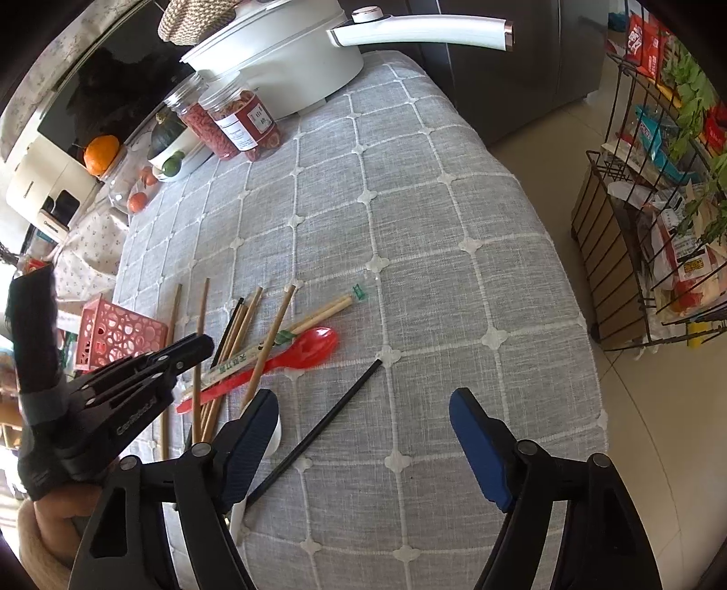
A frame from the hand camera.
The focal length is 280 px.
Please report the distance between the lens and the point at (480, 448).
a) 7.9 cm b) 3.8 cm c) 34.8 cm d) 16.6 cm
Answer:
a
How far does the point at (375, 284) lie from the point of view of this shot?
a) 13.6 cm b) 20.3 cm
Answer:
b
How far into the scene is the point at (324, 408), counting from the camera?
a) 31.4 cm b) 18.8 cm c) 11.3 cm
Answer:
b
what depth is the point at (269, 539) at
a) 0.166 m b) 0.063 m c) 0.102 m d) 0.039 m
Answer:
a
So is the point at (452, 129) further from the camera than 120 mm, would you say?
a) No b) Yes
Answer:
b
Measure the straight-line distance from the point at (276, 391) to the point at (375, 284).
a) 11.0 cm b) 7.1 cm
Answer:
a
